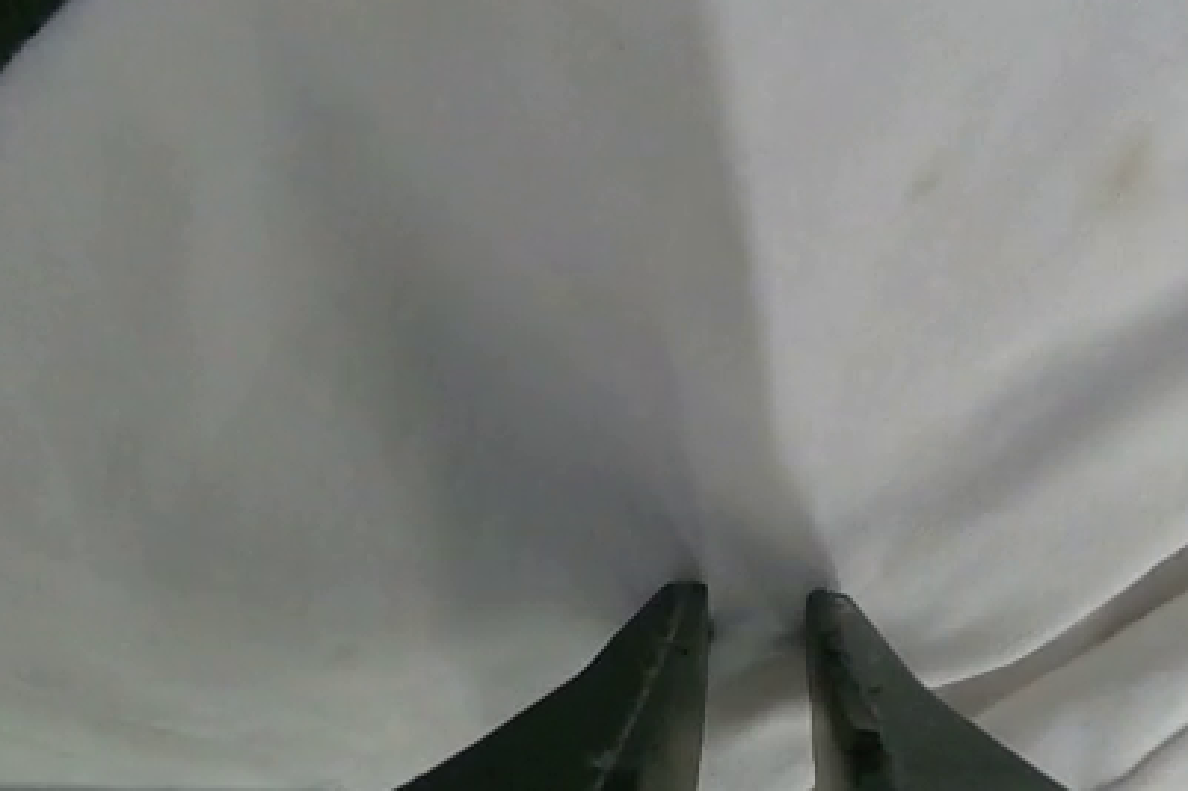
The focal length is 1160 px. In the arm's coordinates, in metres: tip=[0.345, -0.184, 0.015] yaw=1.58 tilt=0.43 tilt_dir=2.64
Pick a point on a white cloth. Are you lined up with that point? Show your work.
White cloth: at (1097, 205)
Spot straight below the gripper: (747, 623)
Error right in the picture ~ 0.039 m
Error up in the picture ~ 0.055 m
Picture right, in the arm's axes = (cos(yaw), sin(yaw)) = (cos(1.58), sin(1.58)) = (-0.009, 1.000)
Picture up, in the arm's axes = (-sin(yaw), cos(yaw)) = (-1.000, -0.009)
Move = error right * picture right + error up * picture up = 0.039 * (-0.009, 1.000) + 0.055 * (-1.000, -0.009) = (-0.055, 0.039) m
New position = tip + move = (0.345, -0.184) + (-0.055, 0.039) = (0.290, -0.145) m
Distance to move = sqrt((-0.055)**2 + 0.039**2) = 0.067 m
Lined up (within 0.02 m)? 0.067 >= 0.02, so no
